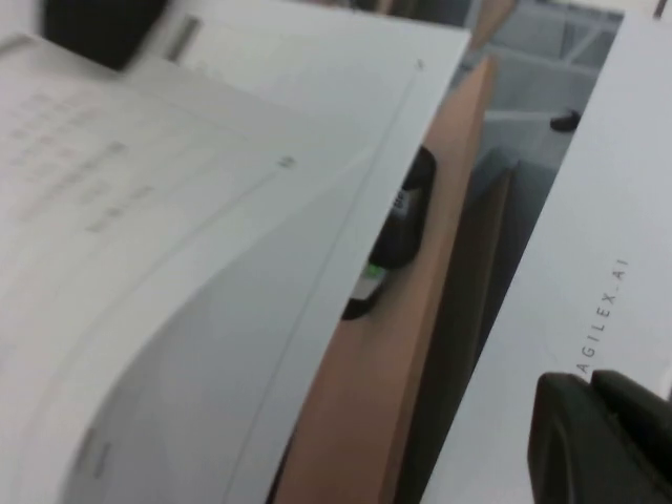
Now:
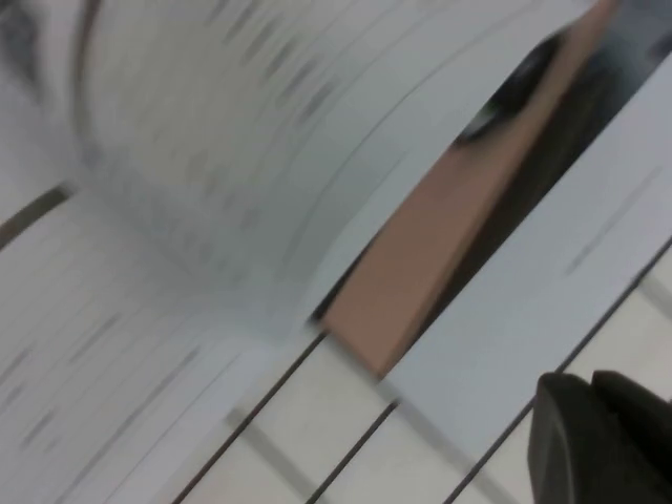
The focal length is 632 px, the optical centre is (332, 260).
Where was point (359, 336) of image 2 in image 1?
out of view
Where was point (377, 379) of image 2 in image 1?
out of view
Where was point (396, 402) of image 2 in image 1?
out of view
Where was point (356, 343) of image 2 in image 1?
out of view
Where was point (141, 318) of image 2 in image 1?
out of view
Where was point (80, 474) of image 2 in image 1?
out of view
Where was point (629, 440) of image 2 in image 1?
on the gripper
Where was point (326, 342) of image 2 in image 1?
out of view
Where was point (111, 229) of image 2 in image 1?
out of view
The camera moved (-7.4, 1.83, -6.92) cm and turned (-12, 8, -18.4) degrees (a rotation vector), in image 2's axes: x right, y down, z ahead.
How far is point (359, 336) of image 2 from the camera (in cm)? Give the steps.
Same point in image 1: out of view, so can't triangulate
Estimated depth ≈ 26.4 cm
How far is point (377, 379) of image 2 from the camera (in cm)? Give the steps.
Same point in image 1: out of view, so can't triangulate
Estimated depth ≈ 26.4 cm
